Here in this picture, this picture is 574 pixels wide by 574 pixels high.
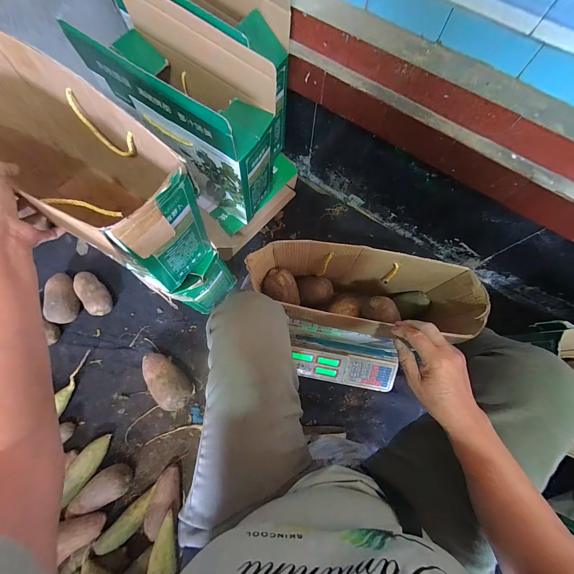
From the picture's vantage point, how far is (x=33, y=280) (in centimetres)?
28.2

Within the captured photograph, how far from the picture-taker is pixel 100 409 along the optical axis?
28.17 inches

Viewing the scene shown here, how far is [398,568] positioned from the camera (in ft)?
0.691

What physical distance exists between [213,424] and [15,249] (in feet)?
0.965

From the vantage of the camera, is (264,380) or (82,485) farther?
(82,485)

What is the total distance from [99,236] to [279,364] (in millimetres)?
268

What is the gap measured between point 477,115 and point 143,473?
3.513 feet

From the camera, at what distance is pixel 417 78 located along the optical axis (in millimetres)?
463

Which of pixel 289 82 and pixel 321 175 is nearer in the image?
pixel 289 82

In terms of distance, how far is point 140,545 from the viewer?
0.603 m

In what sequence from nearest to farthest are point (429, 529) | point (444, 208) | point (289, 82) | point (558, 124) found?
point (429, 529) < point (558, 124) < point (289, 82) < point (444, 208)

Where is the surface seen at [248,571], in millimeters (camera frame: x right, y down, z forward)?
(-30, 225, 204)

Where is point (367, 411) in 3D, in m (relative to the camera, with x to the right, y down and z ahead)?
(0.223, 0.346, 0.719)

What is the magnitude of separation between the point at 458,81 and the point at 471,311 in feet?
1.282

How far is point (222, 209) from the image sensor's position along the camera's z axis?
0.753 m

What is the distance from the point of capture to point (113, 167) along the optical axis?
62.2 centimetres

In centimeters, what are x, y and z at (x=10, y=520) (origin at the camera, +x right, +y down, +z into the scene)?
(-18.9, 15.9, 17.7)

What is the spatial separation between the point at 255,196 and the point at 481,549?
0.735 meters

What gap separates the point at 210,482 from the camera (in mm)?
325

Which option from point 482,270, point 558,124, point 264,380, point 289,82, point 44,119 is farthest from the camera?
point 482,270

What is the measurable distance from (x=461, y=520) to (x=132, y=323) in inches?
32.65

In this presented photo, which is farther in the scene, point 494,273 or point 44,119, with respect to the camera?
point 494,273

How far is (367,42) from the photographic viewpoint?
465mm
